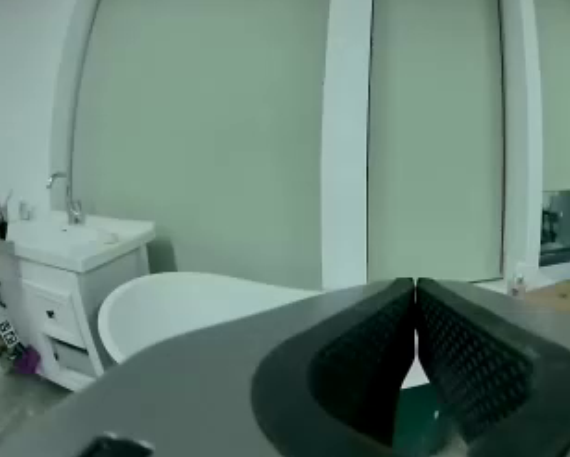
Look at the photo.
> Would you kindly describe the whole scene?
The view shows a room with pale walls and large greenish panels set between white frames. A white vanity stands at the left, with a smooth white basin-like tub beside it. Dark gripper fingers with a textured inner surface fill much of the foreground.
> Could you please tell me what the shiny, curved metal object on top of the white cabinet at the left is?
It is a faucet.
> How much distance separates the camera from point (502, 241) in m?
It's roughly 1.31 m from the lens.
> Distance from point (260, 86) to the spot at (195, 306) in m?
Best guess: 1.05 m.
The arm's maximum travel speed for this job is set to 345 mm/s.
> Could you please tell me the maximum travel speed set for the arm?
The arm's maximum travel speed is set to 345 mm/s.
> How far does the spot at (195, 306) lie from the point of view of this shot in m?
Somewhere near 1.29 m.
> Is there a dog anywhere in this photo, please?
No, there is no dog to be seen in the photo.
